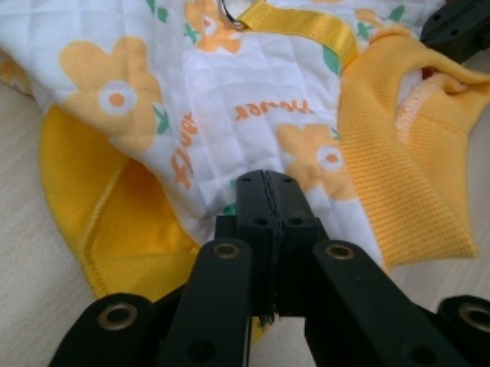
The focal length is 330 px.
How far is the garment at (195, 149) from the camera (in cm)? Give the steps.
Actual span ≈ 13.5 cm
Endpoints: (42, 149), (464, 149)
Span in pixels = 464 - 42 = 422 px
Distance from the camera = focal length * actual span / span in pixels = 330 * 13.5 / 422 = 10.6 cm
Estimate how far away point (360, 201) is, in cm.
9.0
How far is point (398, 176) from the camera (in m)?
0.090
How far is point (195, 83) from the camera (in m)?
0.105
